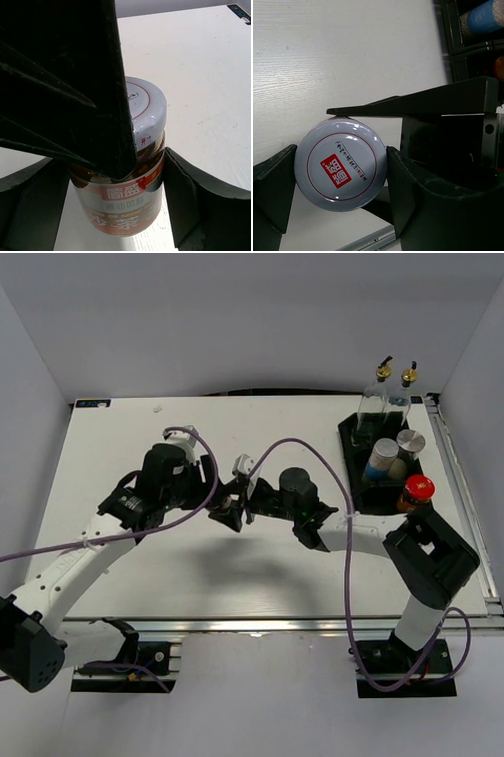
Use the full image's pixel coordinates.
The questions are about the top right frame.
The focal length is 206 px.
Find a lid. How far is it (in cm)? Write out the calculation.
Pixel: (343, 157)
Opposite edges: (340, 117), (340, 211)
Span in the image = 211 - 117 = 94 px
Actual span ≈ 5.9 cm
Distance from the camera = focal length * actual span / span in the image = 206 * 5.9 / 94 = 12.9 cm
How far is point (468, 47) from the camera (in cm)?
40.7
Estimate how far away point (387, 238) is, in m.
0.397
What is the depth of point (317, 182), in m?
0.126
